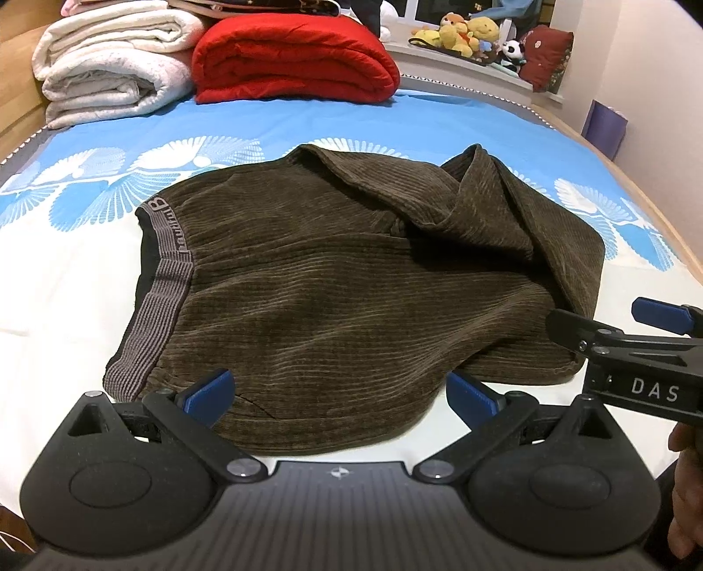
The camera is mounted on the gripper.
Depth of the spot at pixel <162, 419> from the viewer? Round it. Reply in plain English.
Roughly 3 inches from the viewpoint.
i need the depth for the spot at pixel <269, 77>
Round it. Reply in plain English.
About 27 inches from the camera.
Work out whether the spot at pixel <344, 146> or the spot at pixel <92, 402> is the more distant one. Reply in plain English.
Farther: the spot at pixel <344, 146>
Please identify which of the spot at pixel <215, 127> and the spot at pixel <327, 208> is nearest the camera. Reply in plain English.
It's the spot at pixel <327, 208>.
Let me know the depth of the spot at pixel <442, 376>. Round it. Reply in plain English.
I'd say 10 inches.
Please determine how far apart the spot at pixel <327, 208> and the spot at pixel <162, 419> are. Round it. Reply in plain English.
14 inches or so.
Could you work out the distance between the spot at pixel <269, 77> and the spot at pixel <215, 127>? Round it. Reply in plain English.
roughly 9 inches
